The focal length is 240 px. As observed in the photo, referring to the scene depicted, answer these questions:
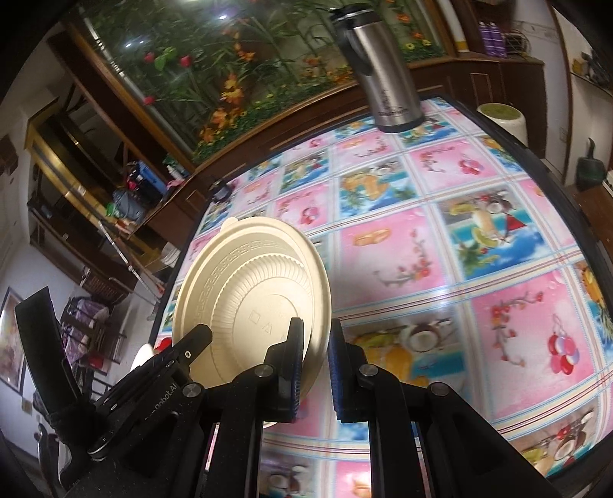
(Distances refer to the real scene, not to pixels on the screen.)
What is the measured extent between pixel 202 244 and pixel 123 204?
154.9 centimetres

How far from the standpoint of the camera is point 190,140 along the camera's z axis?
136.8 centimetres

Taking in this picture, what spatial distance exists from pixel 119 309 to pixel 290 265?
4.292m

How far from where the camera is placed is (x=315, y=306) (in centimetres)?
11.3

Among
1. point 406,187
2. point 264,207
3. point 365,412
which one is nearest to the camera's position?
point 365,412

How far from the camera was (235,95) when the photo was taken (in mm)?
1097

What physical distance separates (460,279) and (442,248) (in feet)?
0.156

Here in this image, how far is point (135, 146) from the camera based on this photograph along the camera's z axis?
1.261m

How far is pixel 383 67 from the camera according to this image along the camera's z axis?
347mm

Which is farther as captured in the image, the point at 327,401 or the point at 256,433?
the point at 327,401

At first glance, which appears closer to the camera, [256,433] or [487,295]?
[256,433]

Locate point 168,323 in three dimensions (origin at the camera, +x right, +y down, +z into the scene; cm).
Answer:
(-31.8, 16.4, 45.4)

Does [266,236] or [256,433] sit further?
[266,236]

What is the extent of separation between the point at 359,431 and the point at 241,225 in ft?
0.692

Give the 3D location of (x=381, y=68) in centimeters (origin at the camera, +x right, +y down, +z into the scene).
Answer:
(14.4, -36.0, 34.9)

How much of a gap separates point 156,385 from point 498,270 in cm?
30.6

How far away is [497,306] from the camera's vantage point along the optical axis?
17.3cm

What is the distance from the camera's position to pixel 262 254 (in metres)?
0.189

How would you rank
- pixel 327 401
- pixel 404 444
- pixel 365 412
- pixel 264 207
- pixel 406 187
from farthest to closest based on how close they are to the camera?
1. pixel 264 207
2. pixel 406 187
3. pixel 327 401
4. pixel 365 412
5. pixel 404 444

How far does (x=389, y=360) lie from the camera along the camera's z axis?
0.670 ft

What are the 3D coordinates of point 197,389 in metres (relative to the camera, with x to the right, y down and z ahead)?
(-0.038, 0.048, 0.065)

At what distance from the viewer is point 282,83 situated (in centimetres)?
110.5

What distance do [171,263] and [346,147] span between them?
2.009 meters
